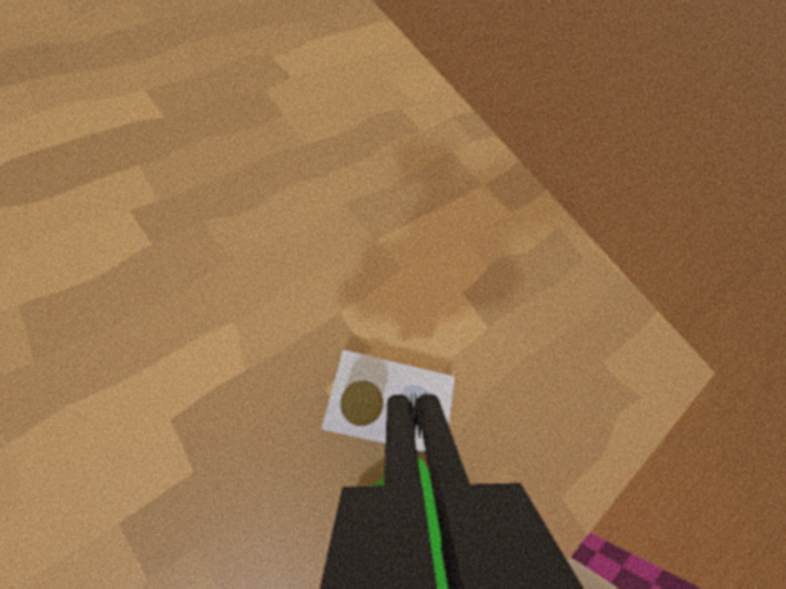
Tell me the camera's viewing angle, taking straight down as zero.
22 deg.
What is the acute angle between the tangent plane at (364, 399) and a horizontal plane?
0 deg.
